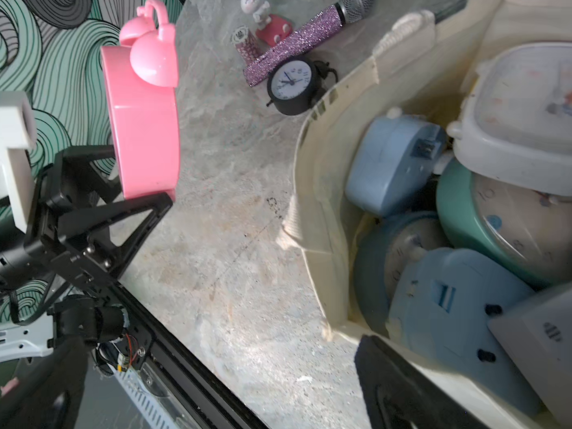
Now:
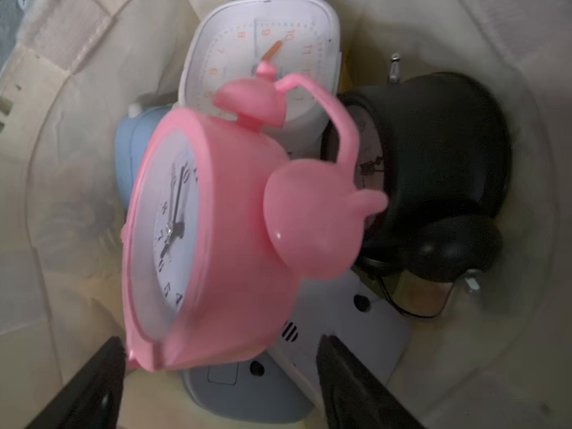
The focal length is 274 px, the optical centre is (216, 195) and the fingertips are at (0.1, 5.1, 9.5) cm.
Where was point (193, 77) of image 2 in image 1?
[481, 102]
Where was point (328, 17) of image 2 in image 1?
out of view
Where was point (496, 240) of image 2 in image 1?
out of view
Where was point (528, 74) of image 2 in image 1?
out of view
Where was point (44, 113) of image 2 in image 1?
[345, 106]
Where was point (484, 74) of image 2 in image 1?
out of view
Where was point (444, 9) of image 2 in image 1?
out of view
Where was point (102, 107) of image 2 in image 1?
[371, 107]
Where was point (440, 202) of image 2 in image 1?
out of view
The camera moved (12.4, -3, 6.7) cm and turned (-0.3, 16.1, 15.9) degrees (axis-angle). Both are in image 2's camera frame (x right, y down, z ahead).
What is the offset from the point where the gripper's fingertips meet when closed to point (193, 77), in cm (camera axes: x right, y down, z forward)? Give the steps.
In image 1: (481, 102)
Lens distortion: small
With the camera's turn undone = (481, 102) rotated by (0.3, -16.1, -15.9) degrees = (335, 69)
Parallax in x = 335 - 193 = 142 px
Pixels from centre = 335 - 216 = 119 px
Depth = (focal length * move right - pixels from centre * move ahead) / parallax = (274 * 12.4 - 119 * 6.7) / 142 = (3397.6 - 797.3) / 142 = 2600.3 / 142 = 18.3 cm
Right of the camera: about -1.5 cm
Down from the camera: about -7.4 cm
From the fingertips = (right, down, depth) - fingertips = (-1.5, -7.4, 18.3) - (0.1, 5.1, 9.5) = (-1.6, -12.5, 8.8) cm
Between the fingers? no
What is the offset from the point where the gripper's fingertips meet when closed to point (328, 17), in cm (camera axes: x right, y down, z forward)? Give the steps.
In image 1: out of view, so can't triangulate
Estimated depth: about 15.8 cm
Right of the camera: about 6.4 cm
Down from the camera: about -9.6 cm
From the fingertips = (right, down, depth) - fingertips = (6.4, -9.6, 15.8) - (0.1, 5.1, 9.5) = (6.3, -14.7, 6.3) cm
Between the fingers? no
